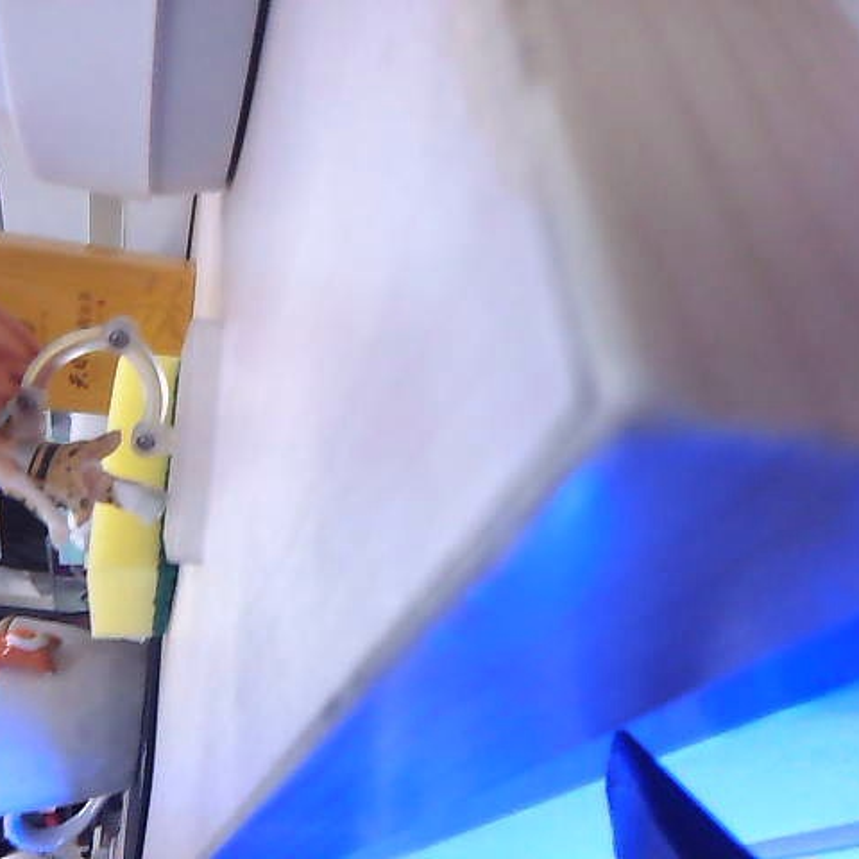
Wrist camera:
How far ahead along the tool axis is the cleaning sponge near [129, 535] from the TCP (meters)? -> Something like 0.172m.
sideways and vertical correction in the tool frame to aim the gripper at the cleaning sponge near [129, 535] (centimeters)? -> Go 8.1cm to the left and 11.0cm down.
